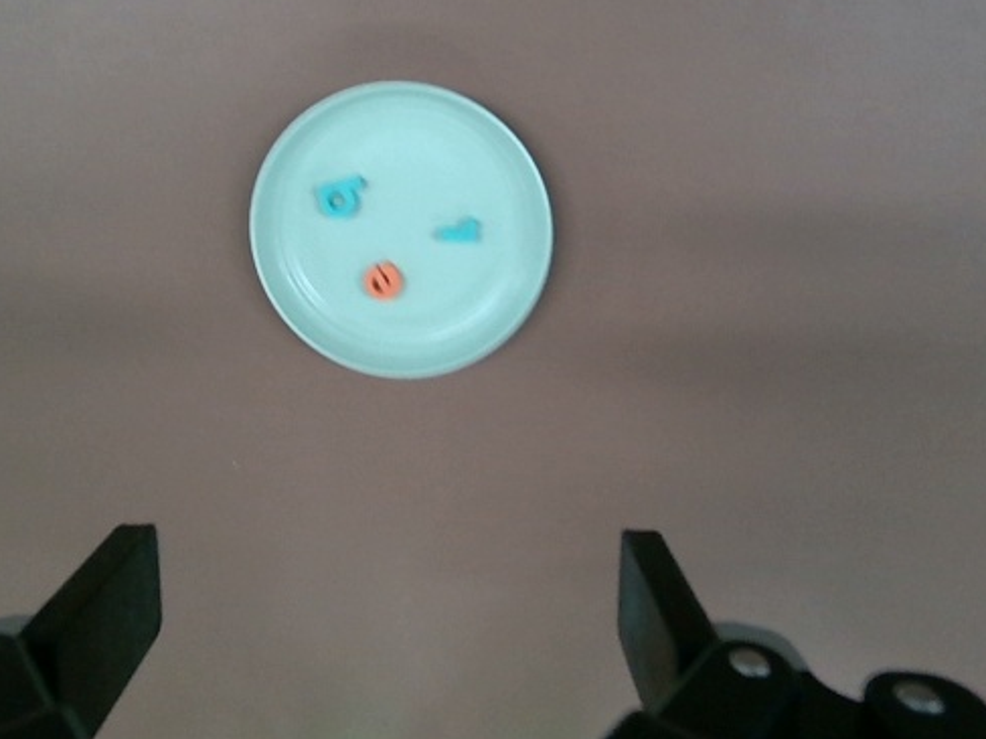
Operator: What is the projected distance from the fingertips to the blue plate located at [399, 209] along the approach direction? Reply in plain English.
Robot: In the gripper's forward direction, the gap from the tips to the blue plate located at [399, 209] measures 38 cm.
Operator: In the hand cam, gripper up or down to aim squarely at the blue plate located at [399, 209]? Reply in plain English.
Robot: To be aimed dead at the blue plate located at [399, 209], I should move in my camera view up.
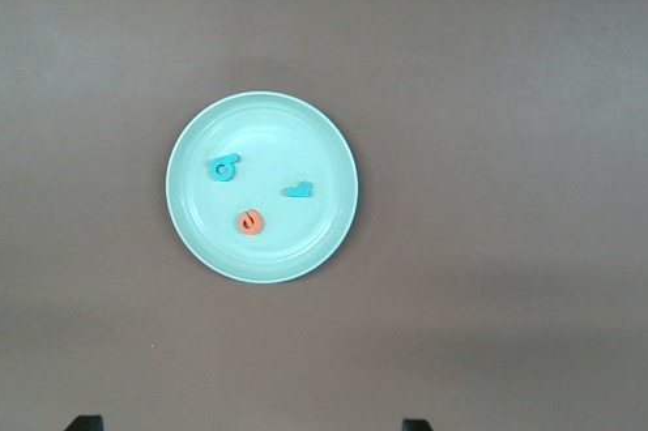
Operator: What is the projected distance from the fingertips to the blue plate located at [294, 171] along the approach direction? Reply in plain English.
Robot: In the gripper's forward direction, the gap from the tips to the blue plate located at [294, 171] measures 39 cm.
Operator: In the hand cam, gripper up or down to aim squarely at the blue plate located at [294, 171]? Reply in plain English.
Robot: To be aimed dead at the blue plate located at [294, 171], I should move in my camera view up.
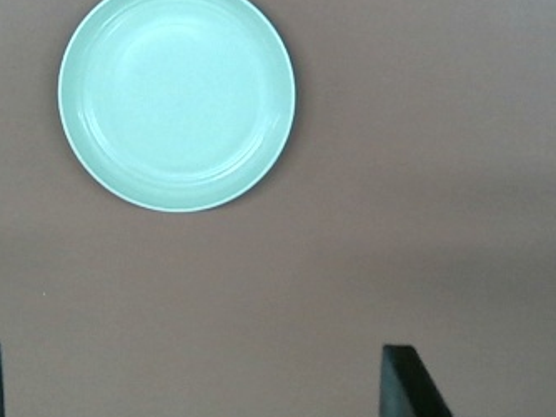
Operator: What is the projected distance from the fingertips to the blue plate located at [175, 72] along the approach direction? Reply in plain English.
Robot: In the gripper's forward direction, the gap from the tips to the blue plate located at [175, 72] measures 40 cm.
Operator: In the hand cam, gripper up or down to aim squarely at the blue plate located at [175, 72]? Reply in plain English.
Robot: To be aimed dead at the blue plate located at [175, 72], I should move in my camera view up.
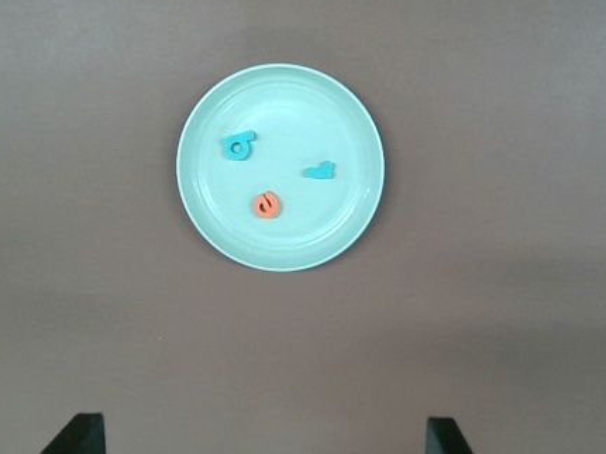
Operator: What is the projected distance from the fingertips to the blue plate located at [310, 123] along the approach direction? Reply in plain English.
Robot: In the gripper's forward direction, the gap from the tips to the blue plate located at [310, 123] measures 38 cm.
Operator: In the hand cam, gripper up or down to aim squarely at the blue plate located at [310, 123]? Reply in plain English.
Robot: To be aimed dead at the blue plate located at [310, 123], I should move in my camera view up.
